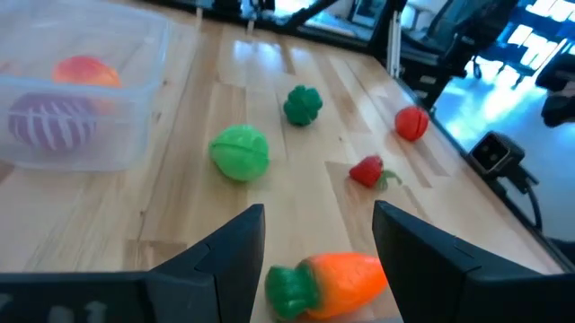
(1) What is the separation between the fingertips and the orange toy carrot located at (332, 283)? [cm] Reply in plain English.
Solution: 8.8 cm from the fingertips.
